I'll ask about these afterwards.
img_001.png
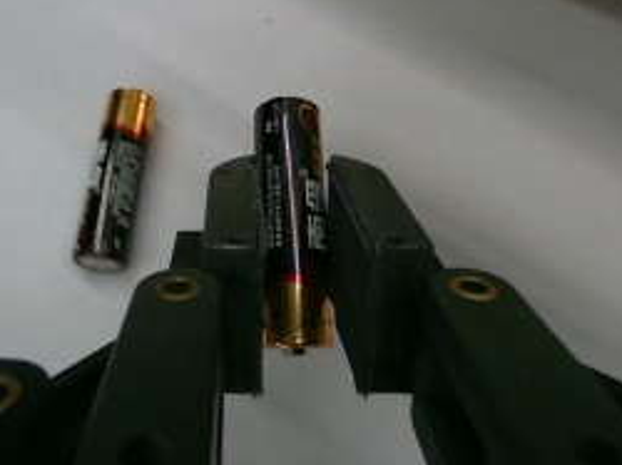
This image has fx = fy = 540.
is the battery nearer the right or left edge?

Left

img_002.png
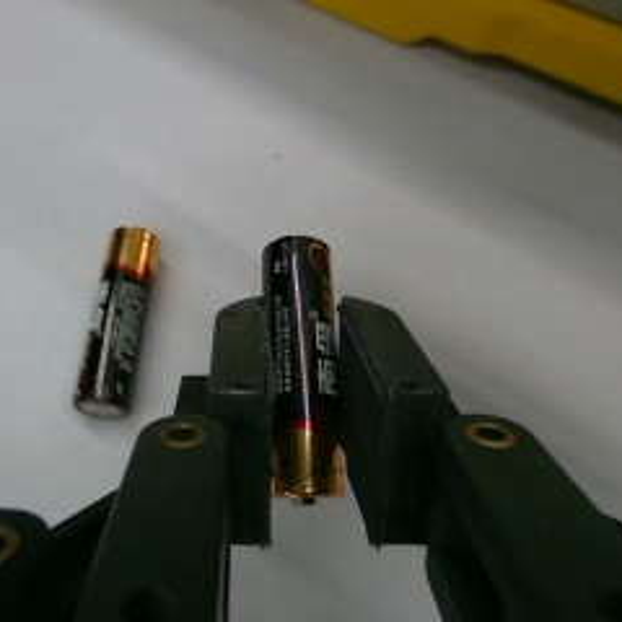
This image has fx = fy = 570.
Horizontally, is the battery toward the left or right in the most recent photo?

Left

